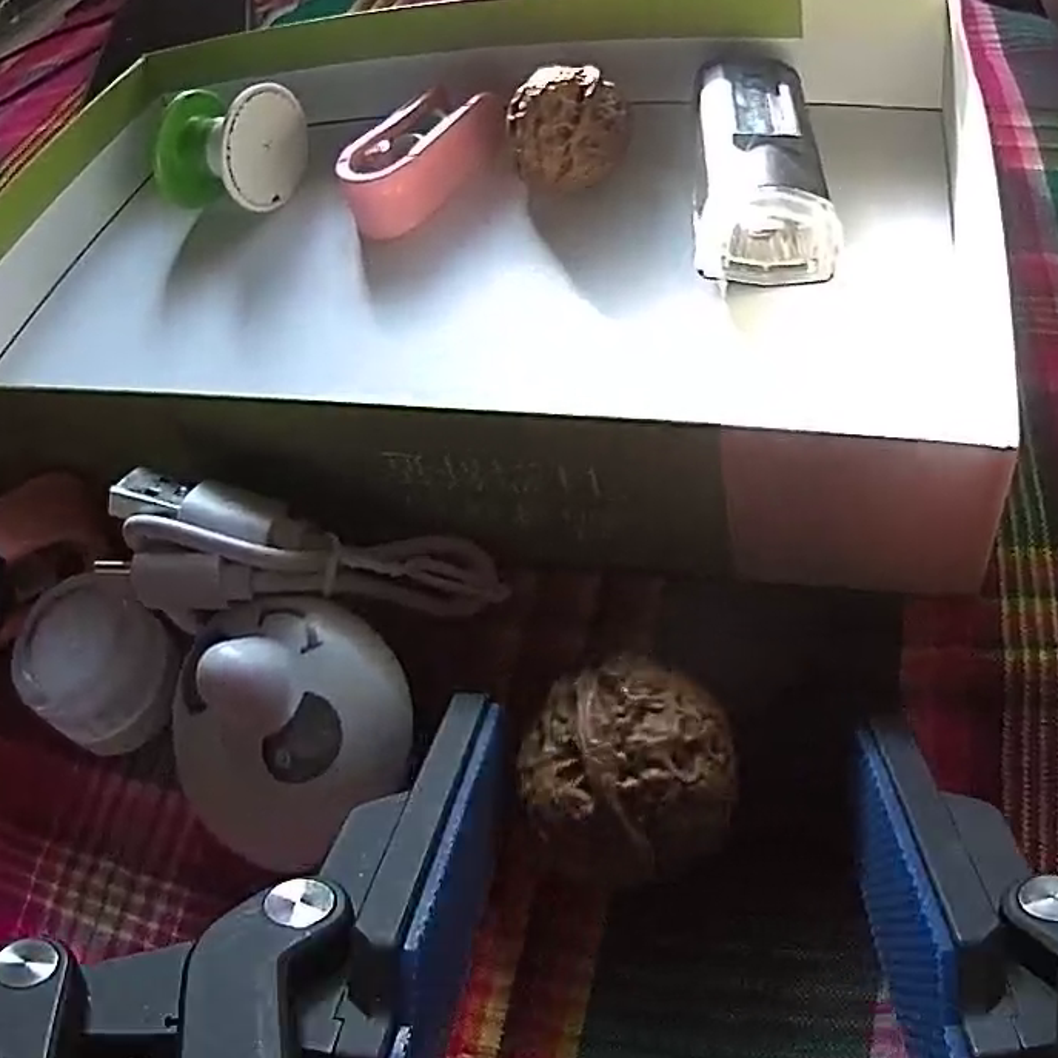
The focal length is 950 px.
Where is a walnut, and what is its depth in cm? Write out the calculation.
Location: (564, 113)
Opposite edges: (508, 129), (627, 129)
Size in pixels = 627 - 508 = 119 px
Physical size ≈ 2.7 cm
Depth = focal length * physical size / size in pixels = 950 * 2.7 / 119 = 21.6 cm
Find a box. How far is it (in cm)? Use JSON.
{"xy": [521, 376], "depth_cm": 18.0}
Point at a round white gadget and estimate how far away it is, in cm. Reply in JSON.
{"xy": [290, 696], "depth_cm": 11.9}
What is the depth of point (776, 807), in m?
0.12
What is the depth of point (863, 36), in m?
0.21
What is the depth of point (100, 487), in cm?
16.3
